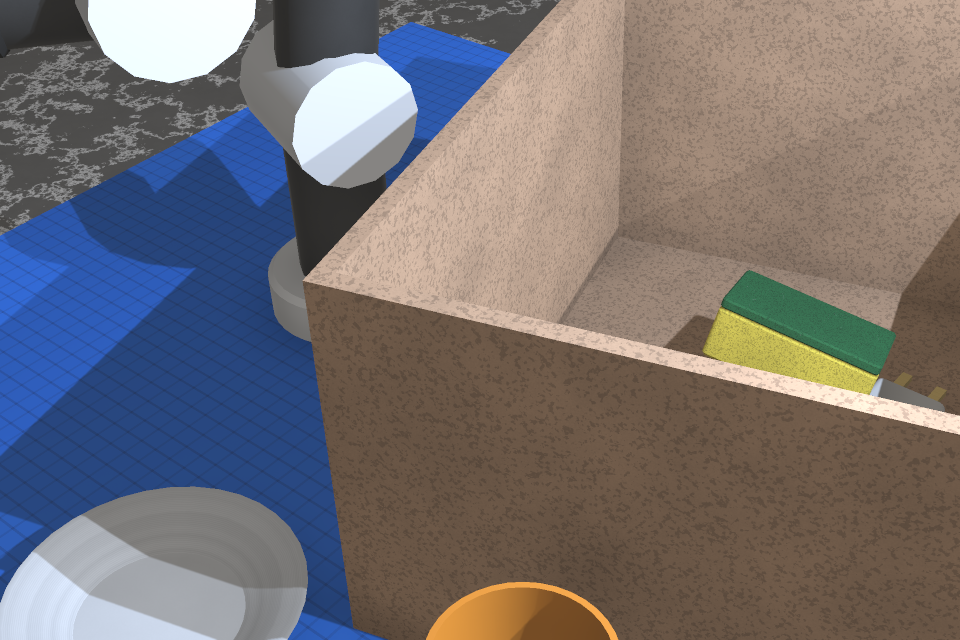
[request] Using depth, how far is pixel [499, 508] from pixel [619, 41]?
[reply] 391 mm
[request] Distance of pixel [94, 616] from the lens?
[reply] 687 mm
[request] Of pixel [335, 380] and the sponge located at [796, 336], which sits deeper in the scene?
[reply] The sponge located at [796, 336]
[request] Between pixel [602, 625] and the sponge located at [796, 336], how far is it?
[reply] 272 mm
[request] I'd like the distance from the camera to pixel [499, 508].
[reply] 579 mm
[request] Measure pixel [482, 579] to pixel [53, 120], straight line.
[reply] 2089 mm
